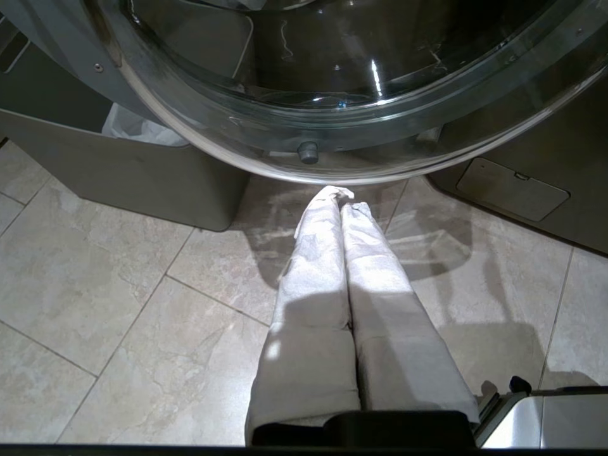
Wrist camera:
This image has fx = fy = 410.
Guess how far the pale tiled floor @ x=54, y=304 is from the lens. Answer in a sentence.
The camera is separated from the pale tiled floor @ x=54, y=304 by 76.1 centimetres.
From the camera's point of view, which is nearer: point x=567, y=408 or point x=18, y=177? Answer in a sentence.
For point x=567, y=408 versus point x=18, y=177, closer to the camera is point x=567, y=408.
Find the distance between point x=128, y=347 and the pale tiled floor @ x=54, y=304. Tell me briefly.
Straight-line distance, point x=128, y=347 to the pale tiled floor @ x=54, y=304: 17.5 centimetres.
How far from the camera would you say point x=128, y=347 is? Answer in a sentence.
Point x=128, y=347 lies at roughly 72.2 centimetres from the camera.
